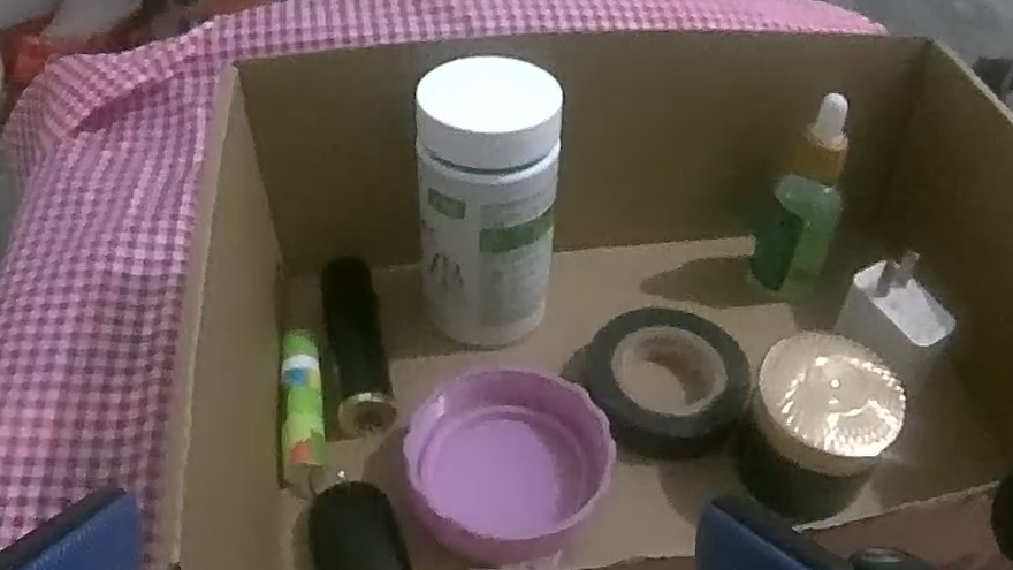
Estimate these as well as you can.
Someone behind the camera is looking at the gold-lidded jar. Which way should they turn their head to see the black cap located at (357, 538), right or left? left
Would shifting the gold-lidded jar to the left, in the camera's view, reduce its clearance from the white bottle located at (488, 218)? yes
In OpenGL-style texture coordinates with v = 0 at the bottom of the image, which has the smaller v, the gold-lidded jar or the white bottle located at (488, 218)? the gold-lidded jar
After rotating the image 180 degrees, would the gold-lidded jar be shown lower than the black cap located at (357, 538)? yes
